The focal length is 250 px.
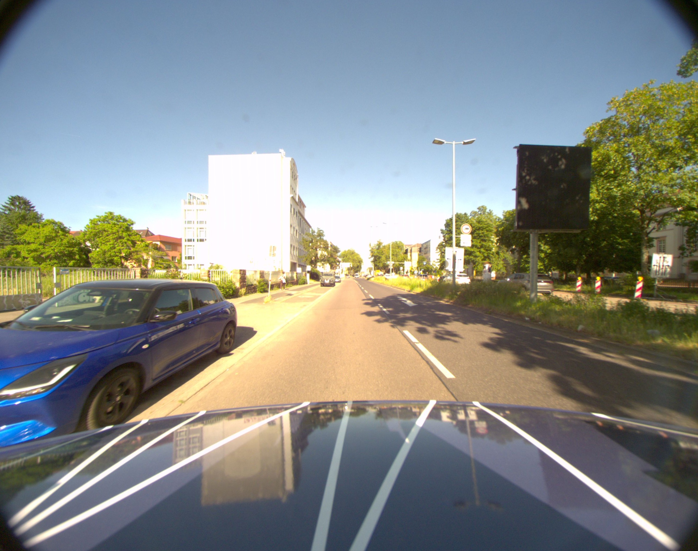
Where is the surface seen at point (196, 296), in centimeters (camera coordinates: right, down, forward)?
(-267, 32, 427)

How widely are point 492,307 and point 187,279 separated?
1768cm

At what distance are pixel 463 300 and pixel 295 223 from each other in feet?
133

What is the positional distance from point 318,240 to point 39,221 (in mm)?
60220

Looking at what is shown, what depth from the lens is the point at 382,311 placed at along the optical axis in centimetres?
1062

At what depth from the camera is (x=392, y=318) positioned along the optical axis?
29.4 feet

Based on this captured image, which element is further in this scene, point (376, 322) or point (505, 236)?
point (505, 236)

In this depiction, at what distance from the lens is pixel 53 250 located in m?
46.0

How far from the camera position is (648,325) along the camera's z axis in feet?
17.3

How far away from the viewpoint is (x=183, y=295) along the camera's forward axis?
3.99 m

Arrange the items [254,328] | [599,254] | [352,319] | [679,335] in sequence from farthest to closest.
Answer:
1. [599,254]
2. [352,319]
3. [254,328]
4. [679,335]

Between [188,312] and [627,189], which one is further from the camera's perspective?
[627,189]

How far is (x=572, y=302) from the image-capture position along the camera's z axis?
8722 mm

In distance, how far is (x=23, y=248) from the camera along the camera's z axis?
147 feet

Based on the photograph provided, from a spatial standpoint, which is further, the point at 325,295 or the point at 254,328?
the point at 325,295

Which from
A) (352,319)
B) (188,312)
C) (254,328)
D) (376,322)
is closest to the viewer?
(188,312)

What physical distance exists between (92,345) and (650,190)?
84.8 feet

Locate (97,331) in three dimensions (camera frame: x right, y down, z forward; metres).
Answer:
(-2.94, 0.62, 2.84)

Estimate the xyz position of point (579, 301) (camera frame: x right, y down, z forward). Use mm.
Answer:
(7498, 753, 8036)

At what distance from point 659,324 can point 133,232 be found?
213 ft

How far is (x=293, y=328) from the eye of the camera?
25.7 ft

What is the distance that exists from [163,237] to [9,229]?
27686mm

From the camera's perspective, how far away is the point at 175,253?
241 ft
